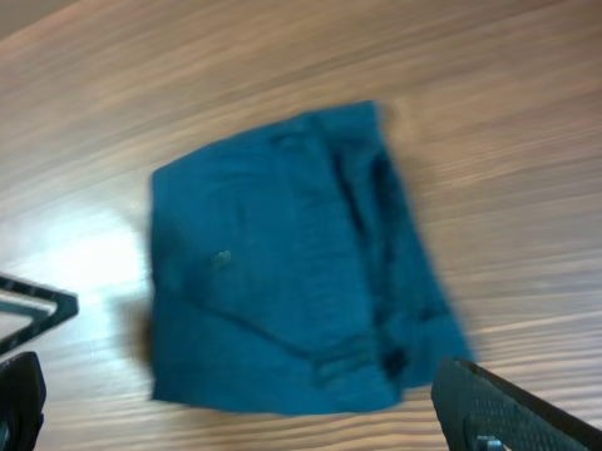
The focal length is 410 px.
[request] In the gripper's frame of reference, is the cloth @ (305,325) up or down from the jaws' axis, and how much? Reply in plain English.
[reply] Move 0.140 metres down.
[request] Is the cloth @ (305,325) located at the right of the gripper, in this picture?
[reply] yes
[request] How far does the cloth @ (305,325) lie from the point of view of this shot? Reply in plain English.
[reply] 0.330 metres from the camera.
